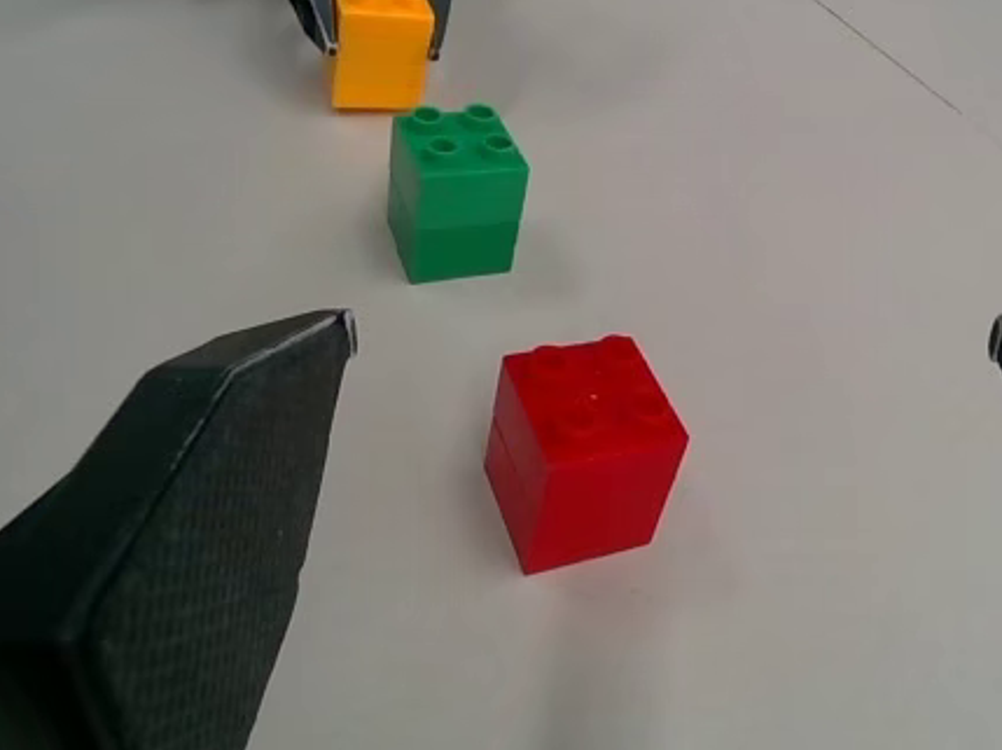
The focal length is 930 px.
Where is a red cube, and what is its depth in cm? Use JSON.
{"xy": [587, 454], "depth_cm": 18.1}
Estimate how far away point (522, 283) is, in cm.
27.6
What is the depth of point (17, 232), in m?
0.249
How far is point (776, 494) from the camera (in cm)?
23.2
